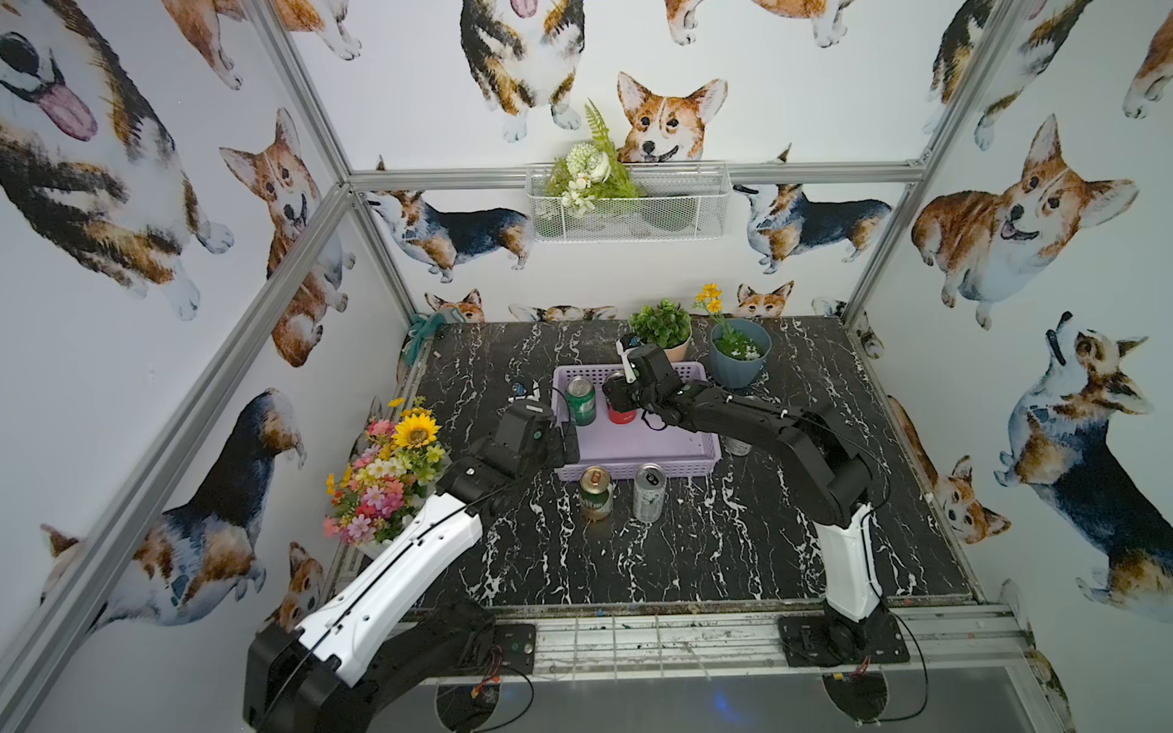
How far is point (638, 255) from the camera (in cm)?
112.4
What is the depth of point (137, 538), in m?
0.486
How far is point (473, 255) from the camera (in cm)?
111.5
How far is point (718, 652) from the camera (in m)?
0.754
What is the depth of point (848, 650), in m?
0.664
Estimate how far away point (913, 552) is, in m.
0.857
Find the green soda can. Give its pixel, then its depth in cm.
(581, 395), 95.8 cm
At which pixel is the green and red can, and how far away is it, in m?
(595, 490), 0.824 m
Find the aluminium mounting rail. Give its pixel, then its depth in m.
(573, 645), 0.764 m
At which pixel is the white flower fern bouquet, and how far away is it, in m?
(589, 172), 0.796 m
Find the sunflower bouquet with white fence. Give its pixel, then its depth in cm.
(398, 465), 77.9 cm
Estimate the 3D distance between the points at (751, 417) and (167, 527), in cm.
74.6
